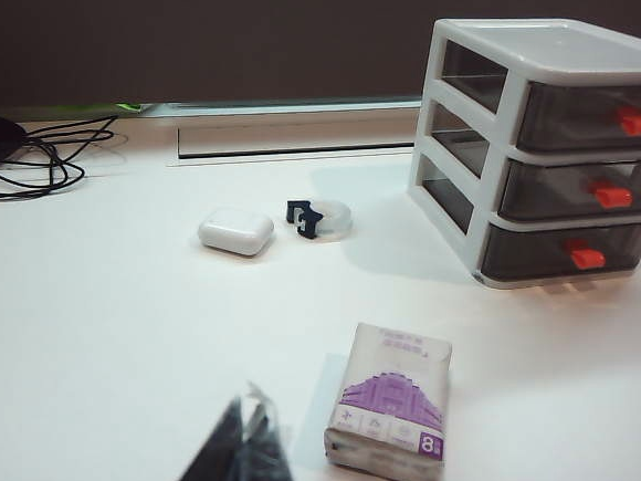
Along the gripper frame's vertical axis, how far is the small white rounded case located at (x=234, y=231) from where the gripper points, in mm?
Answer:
116 down
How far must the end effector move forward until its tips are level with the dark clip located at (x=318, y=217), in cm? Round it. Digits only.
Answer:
30
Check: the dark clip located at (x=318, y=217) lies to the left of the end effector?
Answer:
no
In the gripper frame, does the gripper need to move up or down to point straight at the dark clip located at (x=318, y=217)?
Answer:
down
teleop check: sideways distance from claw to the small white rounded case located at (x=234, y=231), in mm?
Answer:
41 left
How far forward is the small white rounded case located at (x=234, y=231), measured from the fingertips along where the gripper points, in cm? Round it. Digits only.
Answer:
27
